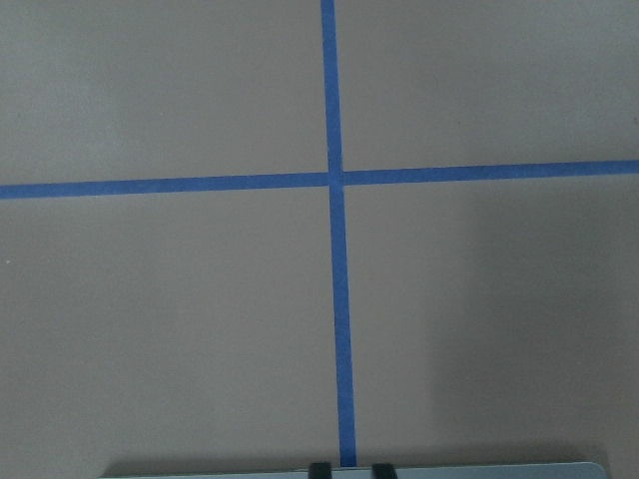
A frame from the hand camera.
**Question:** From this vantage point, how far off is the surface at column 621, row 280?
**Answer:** About 29.9cm.

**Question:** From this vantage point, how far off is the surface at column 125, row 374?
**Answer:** About 30.1cm.

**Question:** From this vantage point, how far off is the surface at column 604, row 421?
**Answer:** About 28.5cm.

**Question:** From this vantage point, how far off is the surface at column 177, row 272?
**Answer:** About 31.0cm.

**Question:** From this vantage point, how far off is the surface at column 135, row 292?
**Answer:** About 30.9cm.

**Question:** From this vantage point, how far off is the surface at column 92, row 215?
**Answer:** About 31.9cm.

